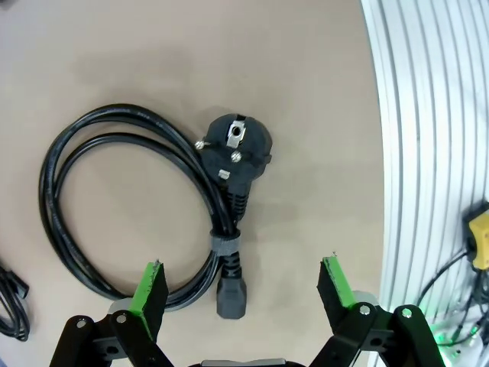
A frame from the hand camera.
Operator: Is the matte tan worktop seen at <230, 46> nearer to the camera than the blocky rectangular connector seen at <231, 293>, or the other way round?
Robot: matte tan worktop
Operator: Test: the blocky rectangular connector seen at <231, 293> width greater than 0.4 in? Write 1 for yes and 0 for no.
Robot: 1
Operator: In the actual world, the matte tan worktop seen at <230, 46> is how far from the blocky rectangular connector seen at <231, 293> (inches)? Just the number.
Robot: 6.5
